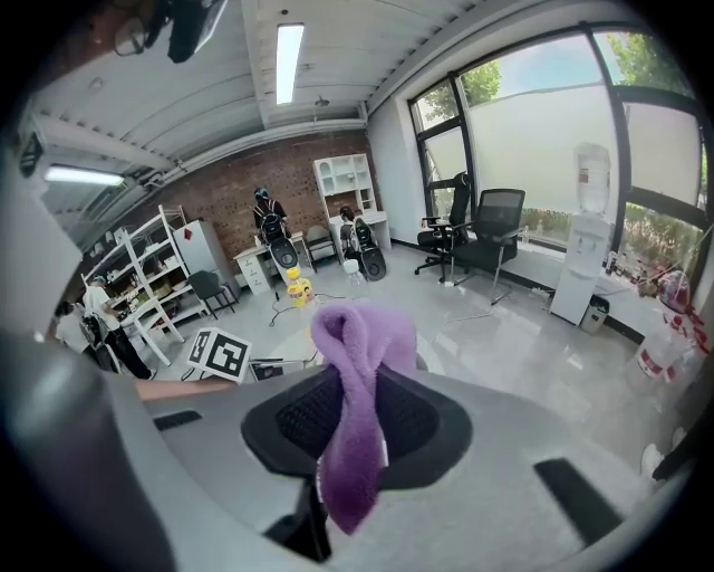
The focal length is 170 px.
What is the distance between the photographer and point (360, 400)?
0.093 meters

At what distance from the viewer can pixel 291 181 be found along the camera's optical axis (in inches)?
113.33

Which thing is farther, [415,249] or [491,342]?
[415,249]

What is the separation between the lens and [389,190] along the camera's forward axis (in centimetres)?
318.2

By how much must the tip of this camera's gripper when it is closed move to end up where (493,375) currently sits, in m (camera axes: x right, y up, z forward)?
(0.882, -0.565, 0.718)

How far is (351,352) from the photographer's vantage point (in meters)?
0.094

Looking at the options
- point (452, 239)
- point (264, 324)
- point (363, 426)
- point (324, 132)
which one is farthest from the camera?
point (324, 132)

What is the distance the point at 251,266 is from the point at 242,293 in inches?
31.58

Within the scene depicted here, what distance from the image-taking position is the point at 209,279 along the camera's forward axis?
1.964 m

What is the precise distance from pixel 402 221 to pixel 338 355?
3.478m

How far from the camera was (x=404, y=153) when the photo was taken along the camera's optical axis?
93.97 inches

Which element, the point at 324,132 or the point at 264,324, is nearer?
the point at 264,324

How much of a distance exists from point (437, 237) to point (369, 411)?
2155 millimetres

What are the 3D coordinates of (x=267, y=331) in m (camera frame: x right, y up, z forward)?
(-1.076, -0.597, 1.790)

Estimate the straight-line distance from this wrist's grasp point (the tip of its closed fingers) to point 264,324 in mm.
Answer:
2221

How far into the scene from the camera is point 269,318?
2012 millimetres

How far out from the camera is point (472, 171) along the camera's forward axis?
1730 millimetres

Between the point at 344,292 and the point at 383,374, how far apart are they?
214.0cm

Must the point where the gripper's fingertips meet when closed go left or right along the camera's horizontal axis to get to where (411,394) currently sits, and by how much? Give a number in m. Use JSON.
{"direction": "right", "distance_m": 0.037}

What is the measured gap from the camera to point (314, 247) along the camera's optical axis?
311.8 cm

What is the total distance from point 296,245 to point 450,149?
3.051 meters

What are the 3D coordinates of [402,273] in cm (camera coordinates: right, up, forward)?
(62.1, 10.7, 233.8)

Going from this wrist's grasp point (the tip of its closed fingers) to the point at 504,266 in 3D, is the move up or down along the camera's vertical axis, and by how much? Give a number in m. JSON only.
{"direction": "up", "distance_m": 0.223}

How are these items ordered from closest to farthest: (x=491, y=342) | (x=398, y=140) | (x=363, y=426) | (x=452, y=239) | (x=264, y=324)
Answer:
(x=363, y=426) → (x=491, y=342) → (x=452, y=239) → (x=264, y=324) → (x=398, y=140)

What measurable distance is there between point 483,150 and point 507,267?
59.24 inches

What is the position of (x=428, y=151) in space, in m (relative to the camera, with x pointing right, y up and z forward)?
(1.192, 2.189, 2.305)

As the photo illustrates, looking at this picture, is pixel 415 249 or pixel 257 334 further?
pixel 415 249
